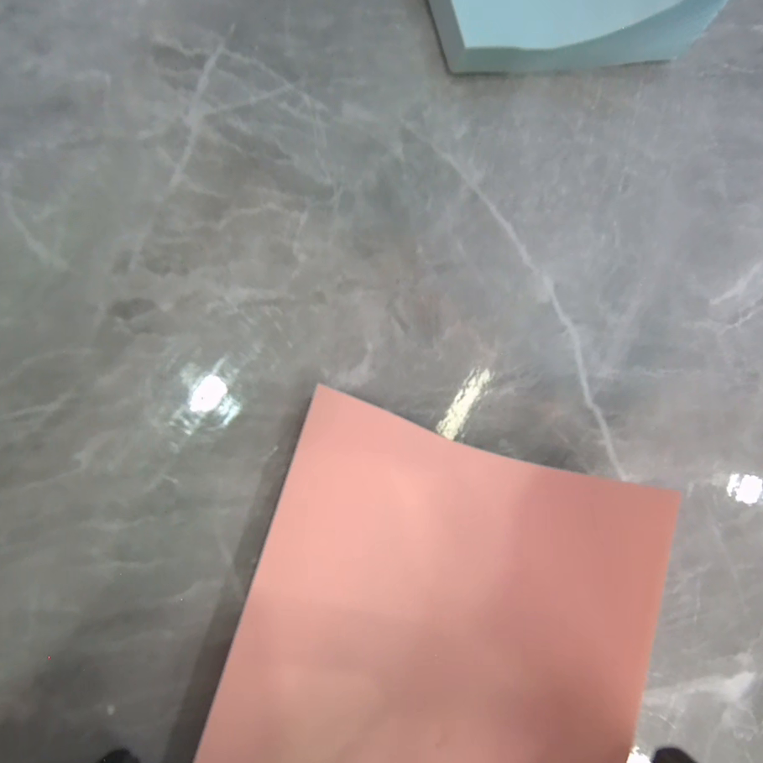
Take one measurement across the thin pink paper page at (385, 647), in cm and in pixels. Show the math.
Physical span ≈ 7.8 cm
Edge pixels: (246, 604), (635, 725)
Apparent span = √((635 - 246)² + (725 - 604)²) = 407 px
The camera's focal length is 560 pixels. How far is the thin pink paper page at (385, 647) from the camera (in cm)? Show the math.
Depth = focal length × physical span / apparent span = 560 × 7.8 / 407 = 10.7 cm
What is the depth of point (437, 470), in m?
0.119
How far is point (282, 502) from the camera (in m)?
0.110
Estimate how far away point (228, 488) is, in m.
0.110
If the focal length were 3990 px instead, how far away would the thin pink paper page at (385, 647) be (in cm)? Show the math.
Depth = focal length × physical span / apparent span = 3990 × 7.8 / 407 = 76.5 cm
